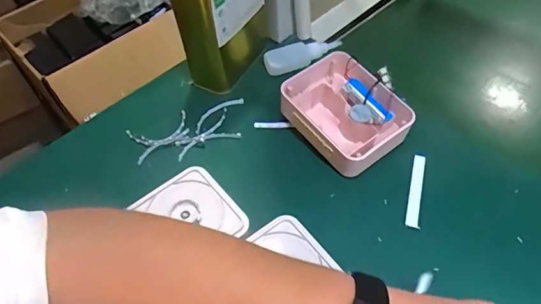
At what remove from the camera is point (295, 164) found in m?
0.499

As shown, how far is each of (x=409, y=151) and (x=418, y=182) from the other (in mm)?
41

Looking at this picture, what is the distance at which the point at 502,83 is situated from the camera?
766 mm

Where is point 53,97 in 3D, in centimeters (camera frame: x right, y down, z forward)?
(-61.5, -15.5, 123.0)

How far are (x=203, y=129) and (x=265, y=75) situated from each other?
113 mm

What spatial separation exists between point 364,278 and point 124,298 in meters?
0.158

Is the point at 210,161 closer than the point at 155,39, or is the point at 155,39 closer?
the point at 210,161

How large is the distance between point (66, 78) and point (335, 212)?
3.243ft

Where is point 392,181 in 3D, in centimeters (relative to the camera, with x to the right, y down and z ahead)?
(13.0, 3.1, 46.0)

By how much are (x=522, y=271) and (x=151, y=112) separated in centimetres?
43.0

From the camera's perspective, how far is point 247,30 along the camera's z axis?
56.2 centimetres

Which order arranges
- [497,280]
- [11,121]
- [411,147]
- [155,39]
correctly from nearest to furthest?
[497,280] < [411,147] < [155,39] < [11,121]

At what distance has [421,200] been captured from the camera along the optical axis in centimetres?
44.3

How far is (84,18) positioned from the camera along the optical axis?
1.353 meters

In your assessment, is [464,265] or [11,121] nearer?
[464,265]

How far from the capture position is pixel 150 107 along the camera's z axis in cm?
51.5

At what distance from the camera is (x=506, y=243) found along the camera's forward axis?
1.408 feet

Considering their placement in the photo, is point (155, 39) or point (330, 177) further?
point (155, 39)

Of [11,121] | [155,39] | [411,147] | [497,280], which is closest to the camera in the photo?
[497,280]

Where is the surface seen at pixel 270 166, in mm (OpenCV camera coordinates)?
(0, 17, 507)

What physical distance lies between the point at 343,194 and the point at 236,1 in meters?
0.247

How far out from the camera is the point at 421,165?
47.0cm

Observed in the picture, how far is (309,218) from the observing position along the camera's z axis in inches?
18.69
